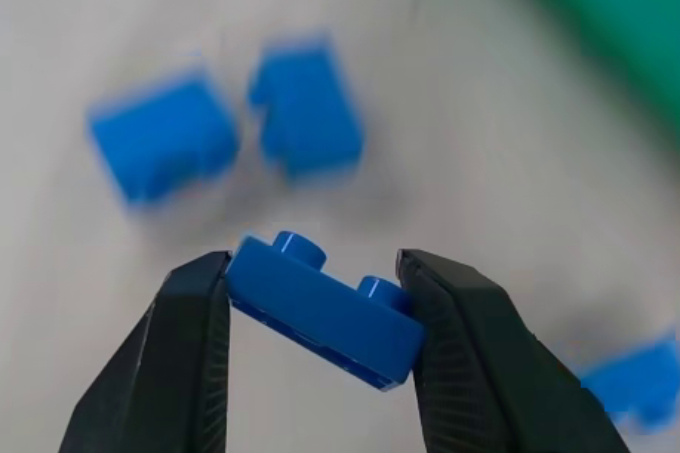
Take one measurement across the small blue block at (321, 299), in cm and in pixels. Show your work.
Actual size ≈ 3.1 cm
Endpoints: (236, 251), (417, 354)
Size in the image = √((417 − 236)² + (354 − 251)²) = 208 px
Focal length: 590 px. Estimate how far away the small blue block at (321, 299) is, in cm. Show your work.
Depth = focal length × actual size ÷ size in the image = 590 × 3.1 ÷ 208 = 8.8 cm
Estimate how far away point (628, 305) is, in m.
0.146
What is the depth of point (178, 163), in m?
0.153
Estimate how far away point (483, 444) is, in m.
0.064
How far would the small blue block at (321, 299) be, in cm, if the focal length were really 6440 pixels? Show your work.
Depth = focal length × actual size ÷ size in the image = 6440 × 3.1 ÷ 208 = 96.0 cm
